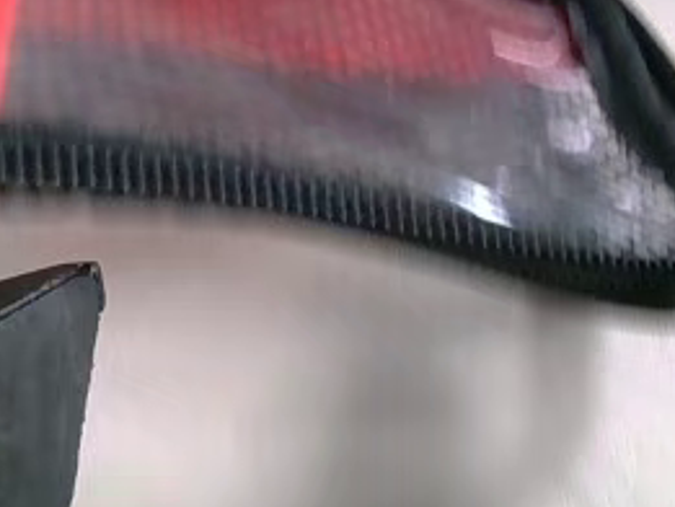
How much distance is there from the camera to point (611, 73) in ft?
0.592

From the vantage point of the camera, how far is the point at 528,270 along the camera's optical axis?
124 mm

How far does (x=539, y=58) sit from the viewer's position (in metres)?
0.186

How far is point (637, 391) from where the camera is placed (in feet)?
0.538

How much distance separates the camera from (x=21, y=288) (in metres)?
0.092

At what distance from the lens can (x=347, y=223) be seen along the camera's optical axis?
0.370 feet

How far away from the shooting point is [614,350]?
0.168 m

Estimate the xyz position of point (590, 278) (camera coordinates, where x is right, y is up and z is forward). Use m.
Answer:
(0.031, -0.003, 0.127)

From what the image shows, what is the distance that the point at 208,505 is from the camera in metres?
0.146

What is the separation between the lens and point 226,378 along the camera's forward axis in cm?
15.7

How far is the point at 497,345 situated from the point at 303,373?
1.25 inches

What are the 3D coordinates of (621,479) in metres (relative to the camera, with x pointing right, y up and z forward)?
(0.043, -0.034, 0.156)

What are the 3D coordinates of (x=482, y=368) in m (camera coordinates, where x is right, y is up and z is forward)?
(0.023, -0.018, 0.163)
